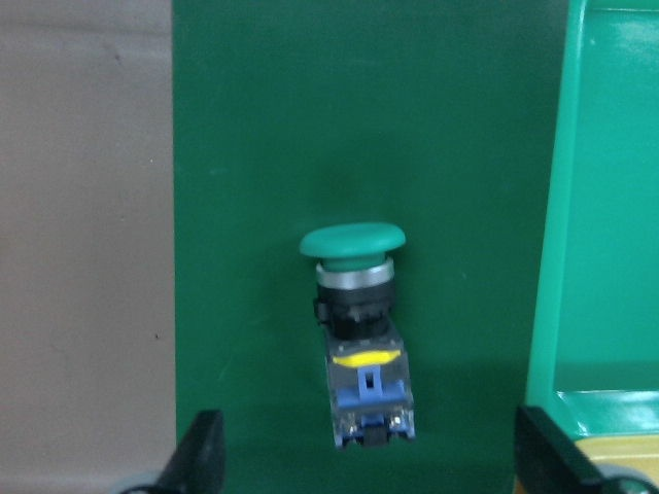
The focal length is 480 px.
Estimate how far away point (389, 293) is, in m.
0.18
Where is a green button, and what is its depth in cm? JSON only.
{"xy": [355, 246], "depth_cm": 17.0}
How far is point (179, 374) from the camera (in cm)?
19.1
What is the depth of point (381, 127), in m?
0.18
